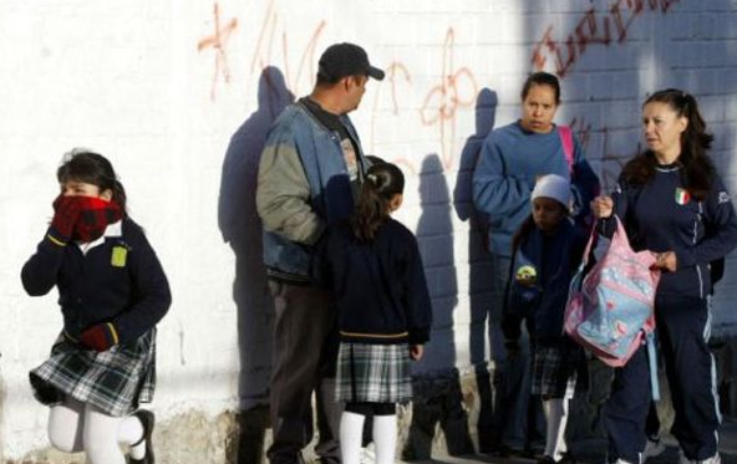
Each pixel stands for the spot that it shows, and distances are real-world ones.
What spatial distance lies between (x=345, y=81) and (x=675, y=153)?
1.53m

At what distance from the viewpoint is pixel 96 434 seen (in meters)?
17.1

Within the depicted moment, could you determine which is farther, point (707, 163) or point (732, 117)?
point (732, 117)

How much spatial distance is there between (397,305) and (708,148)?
71.6 inches

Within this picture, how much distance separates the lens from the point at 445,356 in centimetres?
2279

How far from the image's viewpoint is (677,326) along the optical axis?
2019cm

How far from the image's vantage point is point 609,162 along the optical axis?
80.9ft

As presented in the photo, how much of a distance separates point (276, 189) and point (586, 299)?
1.46 m

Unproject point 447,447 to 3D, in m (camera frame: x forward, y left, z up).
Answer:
(22.81, -0.40, -1.09)

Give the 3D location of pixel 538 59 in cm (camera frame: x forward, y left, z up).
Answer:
(2369, -90, 91)

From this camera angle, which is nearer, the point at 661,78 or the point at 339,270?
the point at 339,270

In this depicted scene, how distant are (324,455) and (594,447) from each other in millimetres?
2781

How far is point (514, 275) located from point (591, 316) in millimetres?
1950

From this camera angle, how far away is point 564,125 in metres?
24.0

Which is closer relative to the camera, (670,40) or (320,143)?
(320,143)

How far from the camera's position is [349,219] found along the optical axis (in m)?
19.6

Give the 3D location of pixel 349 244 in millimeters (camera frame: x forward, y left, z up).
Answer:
(19563, 84, -54)

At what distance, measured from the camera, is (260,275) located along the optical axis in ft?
68.9

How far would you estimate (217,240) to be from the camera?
20.5 m

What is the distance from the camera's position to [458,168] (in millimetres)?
22908

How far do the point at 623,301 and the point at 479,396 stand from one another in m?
3.44
